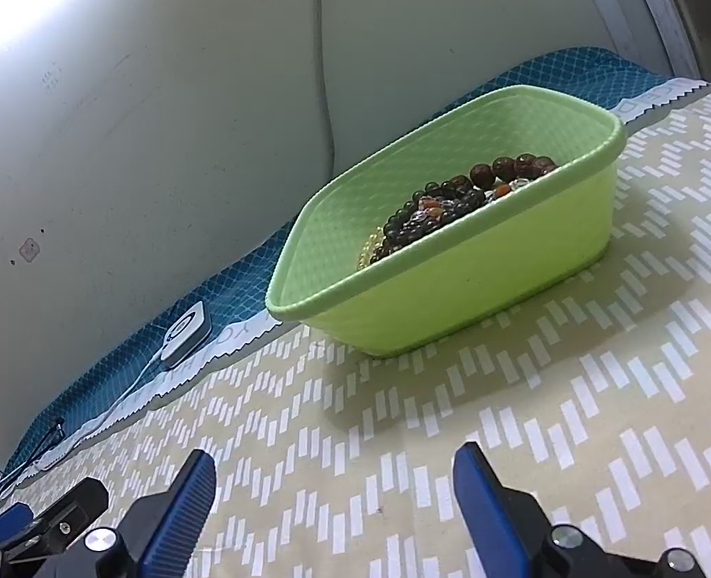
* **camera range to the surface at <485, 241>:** 0.14 meters
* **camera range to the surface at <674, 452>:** 0.09 meters
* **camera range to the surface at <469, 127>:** 0.27 meters
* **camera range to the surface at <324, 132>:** 0.42 meters
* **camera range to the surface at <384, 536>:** 0.12 meters
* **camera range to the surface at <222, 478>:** 0.19 meters
